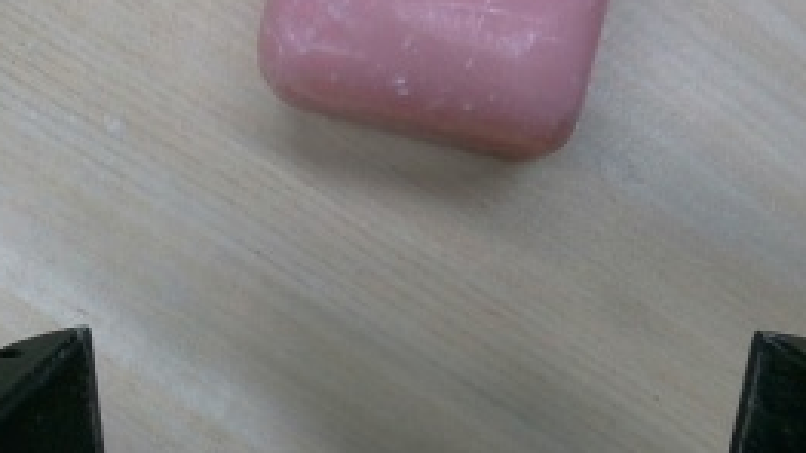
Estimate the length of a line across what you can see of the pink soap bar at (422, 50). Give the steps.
True span ≈ 5.3 cm
Edges: (258, 50), (596, 50)
Span in pixels = 596 - 258 = 338 px
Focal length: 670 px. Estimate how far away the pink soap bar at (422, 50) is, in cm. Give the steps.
Depth = focal length * true span / span in pixels = 670 * 5.3 / 338 = 10.5 cm
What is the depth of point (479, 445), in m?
0.136
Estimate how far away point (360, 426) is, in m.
0.136
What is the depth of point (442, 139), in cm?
11.6
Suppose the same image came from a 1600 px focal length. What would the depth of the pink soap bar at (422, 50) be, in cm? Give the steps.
Depth = focal length * true span / span in pixels = 1600 * 5.3 / 338 = 25.1 cm
